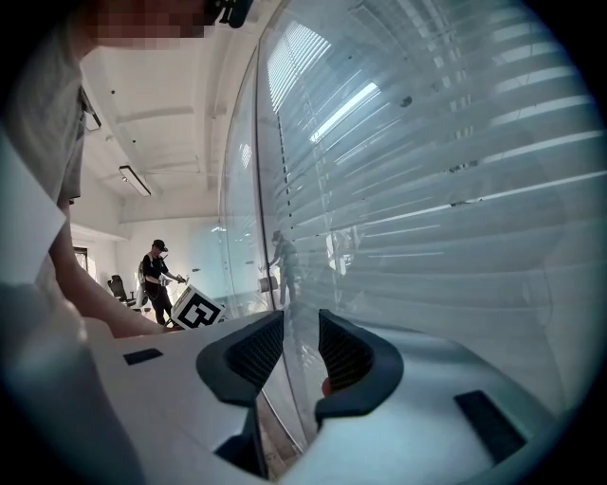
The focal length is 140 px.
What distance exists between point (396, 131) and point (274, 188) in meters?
0.24

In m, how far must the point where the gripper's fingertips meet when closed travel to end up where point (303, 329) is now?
0.16

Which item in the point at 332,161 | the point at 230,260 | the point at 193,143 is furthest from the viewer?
the point at 193,143

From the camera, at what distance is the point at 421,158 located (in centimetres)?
7.8

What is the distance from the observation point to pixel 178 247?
3296 mm

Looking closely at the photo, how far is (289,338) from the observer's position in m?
0.27

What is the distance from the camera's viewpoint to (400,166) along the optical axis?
93mm

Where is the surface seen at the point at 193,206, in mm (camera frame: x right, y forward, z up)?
(-3241, 3654, 1049)

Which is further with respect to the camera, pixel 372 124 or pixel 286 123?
pixel 286 123

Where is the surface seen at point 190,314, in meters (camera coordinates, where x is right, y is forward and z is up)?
(-0.179, 0.181, -0.117)

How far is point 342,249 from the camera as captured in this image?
0.15 m

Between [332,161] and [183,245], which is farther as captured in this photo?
[183,245]

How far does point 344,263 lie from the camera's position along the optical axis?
0.504 feet

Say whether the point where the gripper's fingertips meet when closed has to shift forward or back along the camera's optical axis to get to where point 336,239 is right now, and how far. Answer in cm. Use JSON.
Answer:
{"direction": "forward", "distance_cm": 5.6}

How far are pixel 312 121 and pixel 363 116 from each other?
9.2 cm

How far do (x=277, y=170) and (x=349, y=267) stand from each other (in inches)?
9.31

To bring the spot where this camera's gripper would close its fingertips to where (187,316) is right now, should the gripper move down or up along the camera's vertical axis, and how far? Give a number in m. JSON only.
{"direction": "down", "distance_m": 0.068}

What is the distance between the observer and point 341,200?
15.0cm

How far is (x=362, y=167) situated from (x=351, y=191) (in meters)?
0.03

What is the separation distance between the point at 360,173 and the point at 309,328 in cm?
23.3

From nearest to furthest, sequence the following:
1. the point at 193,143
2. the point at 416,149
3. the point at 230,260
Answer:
the point at 416,149, the point at 230,260, the point at 193,143

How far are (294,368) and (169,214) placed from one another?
16.269 feet

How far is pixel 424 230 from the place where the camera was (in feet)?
0.28

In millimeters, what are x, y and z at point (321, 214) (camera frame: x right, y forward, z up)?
(24, 180, 34)

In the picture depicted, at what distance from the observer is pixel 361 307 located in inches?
5.42

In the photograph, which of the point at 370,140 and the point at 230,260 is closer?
the point at 370,140

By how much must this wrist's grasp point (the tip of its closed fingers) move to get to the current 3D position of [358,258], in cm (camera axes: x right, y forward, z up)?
(6.4, 3.2, 3.6)
